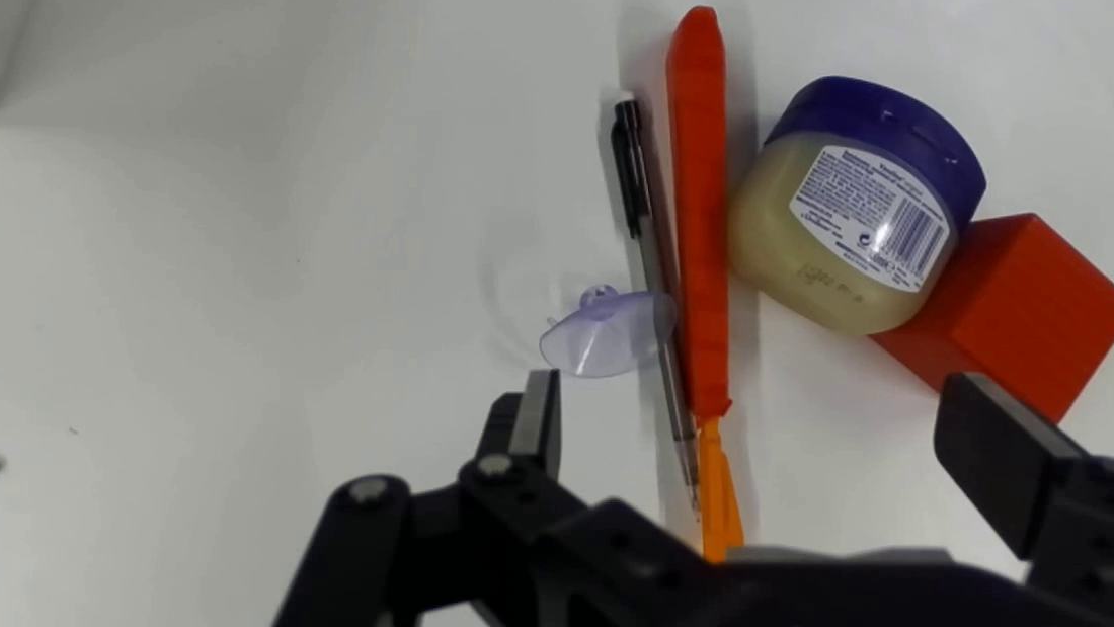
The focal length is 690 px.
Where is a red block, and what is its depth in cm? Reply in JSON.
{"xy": [1022, 319], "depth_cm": 21.7}
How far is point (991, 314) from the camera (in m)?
0.215
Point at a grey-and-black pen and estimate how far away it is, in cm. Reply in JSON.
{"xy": [626, 130], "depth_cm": 24.0}
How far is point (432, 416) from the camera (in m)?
0.238
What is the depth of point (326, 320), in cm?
23.2
